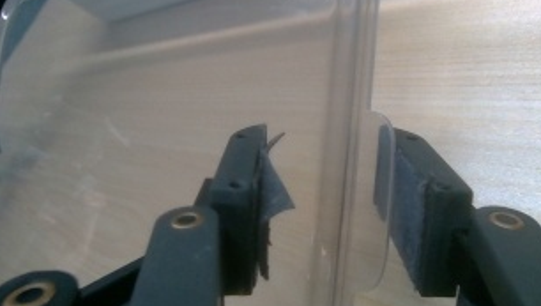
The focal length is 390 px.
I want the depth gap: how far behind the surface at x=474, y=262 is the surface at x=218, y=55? Relative to the surface at x=474, y=262, the surface at x=218, y=55 is further back by 159 millimeters.
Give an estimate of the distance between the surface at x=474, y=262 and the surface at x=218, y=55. distance from the surface at x=474, y=262 to the surface at x=218, y=55 is roughly 188 millimeters
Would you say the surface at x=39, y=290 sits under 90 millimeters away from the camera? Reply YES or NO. YES
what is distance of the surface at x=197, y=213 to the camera The surface at x=197, y=213 appears at a camera distance of 72 millimeters.
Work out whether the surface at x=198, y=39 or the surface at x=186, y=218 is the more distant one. Comparing how far the surface at x=198, y=39 and the surface at x=186, y=218 are from the camera, the farther is the surface at x=198, y=39.
